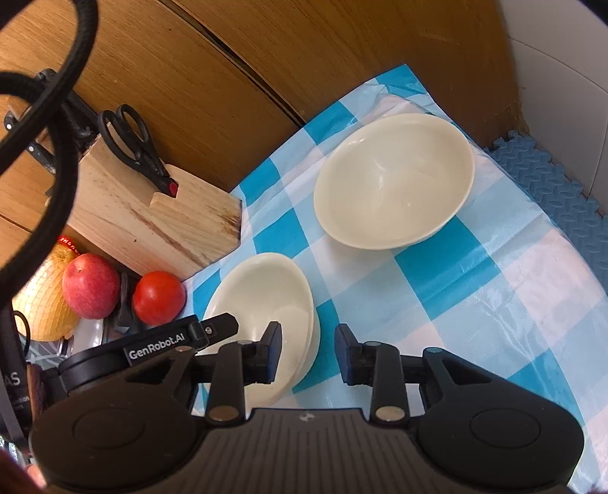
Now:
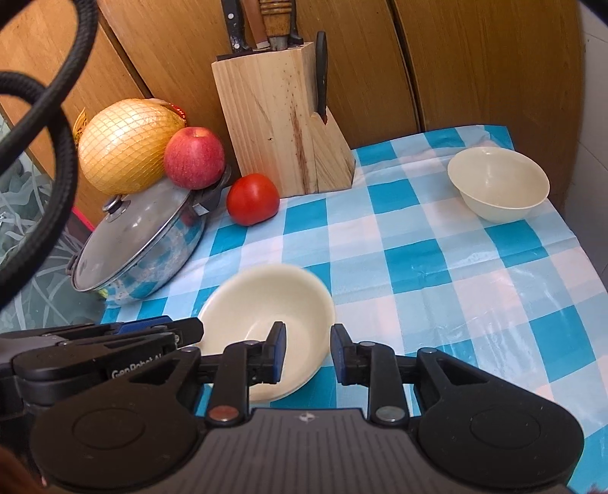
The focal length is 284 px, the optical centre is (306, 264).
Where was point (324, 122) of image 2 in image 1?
[172, 195]
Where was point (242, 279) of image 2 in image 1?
hidden
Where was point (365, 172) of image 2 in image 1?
[251, 215]
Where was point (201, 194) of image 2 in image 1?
[115, 316]
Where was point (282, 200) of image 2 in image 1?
[188, 282]
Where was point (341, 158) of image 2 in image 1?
[211, 220]
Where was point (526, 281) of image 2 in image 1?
[465, 334]
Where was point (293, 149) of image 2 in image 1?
[160, 239]
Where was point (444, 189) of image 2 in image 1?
hidden
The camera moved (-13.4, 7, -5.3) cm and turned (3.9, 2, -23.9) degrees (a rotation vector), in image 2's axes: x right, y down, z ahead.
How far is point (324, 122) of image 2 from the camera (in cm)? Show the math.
Same point in image 1: (172, 195)
Lens distortion: too large to triangulate
Estimated depth ≈ 32.2 cm
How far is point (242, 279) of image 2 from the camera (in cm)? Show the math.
Same point in image 1: hidden, so can't triangulate
Estimated depth ≈ 19.8 cm
